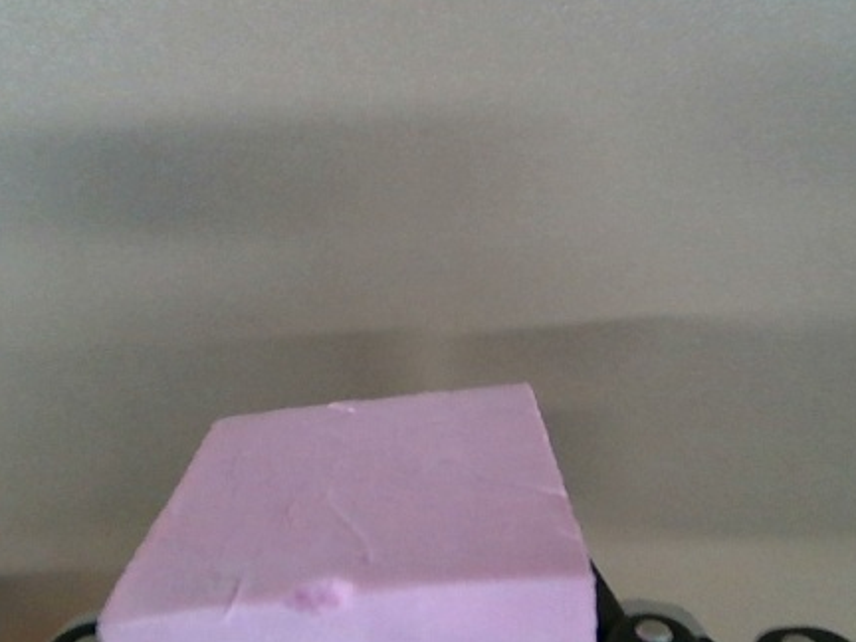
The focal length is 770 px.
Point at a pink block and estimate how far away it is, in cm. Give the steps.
Location: (355, 569)
Edges: (110, 601), (585, 554)
Apparent size = sqrt((585 - 110)^2 + (601 - 554)^2) = 477 px
Actual size ≈ 6.0 cm
Depth = focal length * actual size / apparent size = 770 * 6.0 / 477 = 9.7 cm
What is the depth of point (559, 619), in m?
0.09
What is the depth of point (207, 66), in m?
0.20
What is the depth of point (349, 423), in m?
0.14
